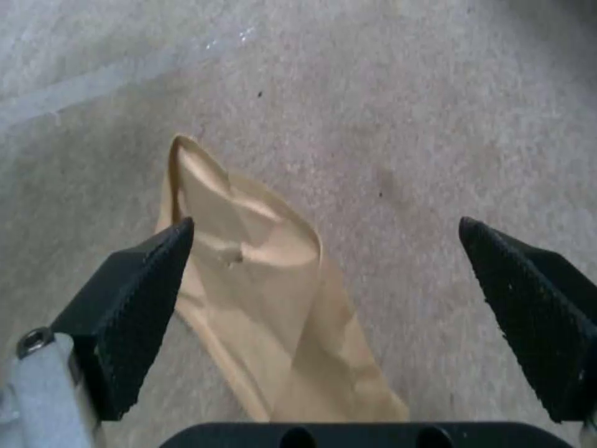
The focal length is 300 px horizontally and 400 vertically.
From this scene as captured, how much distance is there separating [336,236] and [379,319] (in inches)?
2.37

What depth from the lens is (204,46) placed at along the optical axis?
0.387 m

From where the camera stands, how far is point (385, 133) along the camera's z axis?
0.286 m

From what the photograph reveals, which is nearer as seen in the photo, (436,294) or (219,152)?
(436,294)

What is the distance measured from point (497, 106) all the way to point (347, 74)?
147 millimetres

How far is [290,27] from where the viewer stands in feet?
1.242

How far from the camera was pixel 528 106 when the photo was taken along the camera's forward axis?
27.9 cm

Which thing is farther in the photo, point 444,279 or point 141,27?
point 141,27

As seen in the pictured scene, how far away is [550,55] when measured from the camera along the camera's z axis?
0.301m

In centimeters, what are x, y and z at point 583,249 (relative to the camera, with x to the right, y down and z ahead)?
(20.7, 1.4, 21.9)

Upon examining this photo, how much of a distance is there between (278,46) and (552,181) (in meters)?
0.295

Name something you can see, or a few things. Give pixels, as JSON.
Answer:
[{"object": "paper bag", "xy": [273, 298]}]

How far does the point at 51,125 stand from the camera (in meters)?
0.364

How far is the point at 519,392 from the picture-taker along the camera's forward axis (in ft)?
0.616

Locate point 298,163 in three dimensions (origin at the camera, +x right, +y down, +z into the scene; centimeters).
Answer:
(-0.2, -4.3, 28.4)

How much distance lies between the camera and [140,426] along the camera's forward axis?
0.204 m

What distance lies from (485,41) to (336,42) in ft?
0.529

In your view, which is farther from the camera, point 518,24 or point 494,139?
point 518,24
